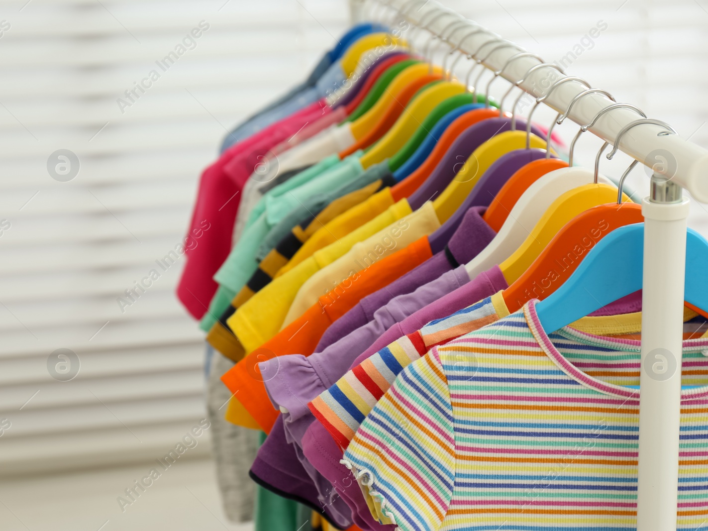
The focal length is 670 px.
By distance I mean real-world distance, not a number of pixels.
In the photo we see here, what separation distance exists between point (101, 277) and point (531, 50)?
154 cm

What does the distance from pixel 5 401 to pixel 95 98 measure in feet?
3.43

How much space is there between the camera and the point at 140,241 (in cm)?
214

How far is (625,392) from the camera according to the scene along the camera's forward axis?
23.2 inches

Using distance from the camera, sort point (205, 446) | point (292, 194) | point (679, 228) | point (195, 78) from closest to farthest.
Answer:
point (679, 228)
point (292, 194)
point (195, 78)
point (205, 446)

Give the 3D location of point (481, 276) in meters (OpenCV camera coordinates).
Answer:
(0.13, 0.01, 0.68)

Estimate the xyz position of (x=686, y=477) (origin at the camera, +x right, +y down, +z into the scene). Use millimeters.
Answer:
(301, 192, 600)

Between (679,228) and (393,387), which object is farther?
(393,387)

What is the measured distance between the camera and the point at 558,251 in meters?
0.63

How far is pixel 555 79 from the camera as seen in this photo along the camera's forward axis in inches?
28.2

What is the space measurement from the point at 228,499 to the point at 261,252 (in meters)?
0.62

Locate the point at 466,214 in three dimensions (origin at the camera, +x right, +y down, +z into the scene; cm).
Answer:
(13, -6, 74)

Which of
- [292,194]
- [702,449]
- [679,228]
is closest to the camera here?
[679,228]

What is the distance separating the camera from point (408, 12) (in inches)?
47.9

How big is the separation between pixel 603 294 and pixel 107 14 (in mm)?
1855

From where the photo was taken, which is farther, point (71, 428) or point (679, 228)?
point (71, 428)

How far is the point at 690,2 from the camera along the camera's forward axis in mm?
2042

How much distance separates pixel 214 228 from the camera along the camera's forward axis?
132 cm

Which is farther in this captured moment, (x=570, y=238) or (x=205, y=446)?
(x=205, y=446)

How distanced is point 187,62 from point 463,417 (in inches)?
67.3

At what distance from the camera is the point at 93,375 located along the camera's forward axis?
223 centimetres

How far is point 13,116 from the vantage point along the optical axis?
201 centimetres

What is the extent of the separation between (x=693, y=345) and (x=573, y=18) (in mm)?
1699
